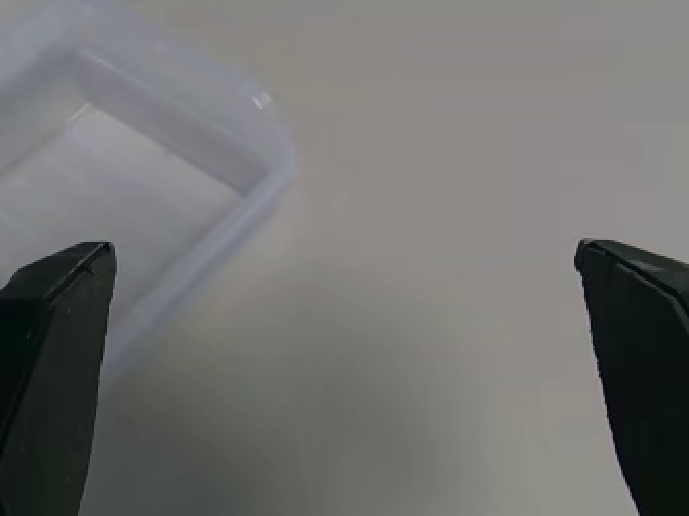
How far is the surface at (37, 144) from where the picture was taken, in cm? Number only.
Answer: 28.8
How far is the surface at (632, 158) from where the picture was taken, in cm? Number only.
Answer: 27.6
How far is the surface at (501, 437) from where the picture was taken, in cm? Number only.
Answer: 22.0
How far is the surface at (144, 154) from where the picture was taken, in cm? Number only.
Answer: 28.4
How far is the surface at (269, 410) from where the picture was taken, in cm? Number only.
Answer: 22.5
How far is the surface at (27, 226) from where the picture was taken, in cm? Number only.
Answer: 26.3
